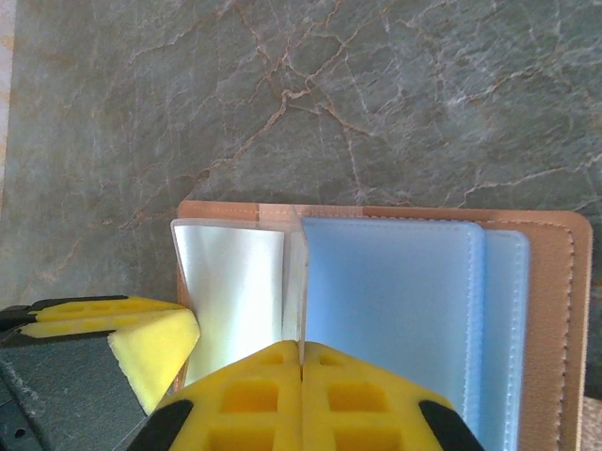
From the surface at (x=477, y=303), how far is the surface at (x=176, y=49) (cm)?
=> 19.3 cm.
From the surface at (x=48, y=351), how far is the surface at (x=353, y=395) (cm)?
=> 11.1 cm.
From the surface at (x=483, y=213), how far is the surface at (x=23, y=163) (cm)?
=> 44.7 cm.
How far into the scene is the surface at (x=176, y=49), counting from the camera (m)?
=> 0.199 m.
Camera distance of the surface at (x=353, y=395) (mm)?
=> 72 mm.
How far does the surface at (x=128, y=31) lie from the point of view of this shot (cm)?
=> 23.7 cm.
